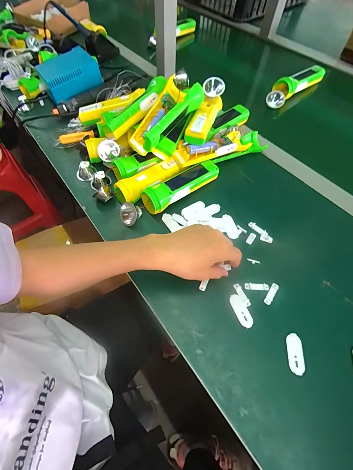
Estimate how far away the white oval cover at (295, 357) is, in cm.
32.7
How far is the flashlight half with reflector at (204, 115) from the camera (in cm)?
47.6
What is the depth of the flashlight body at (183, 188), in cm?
46.2
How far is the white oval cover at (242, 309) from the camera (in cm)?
35.7
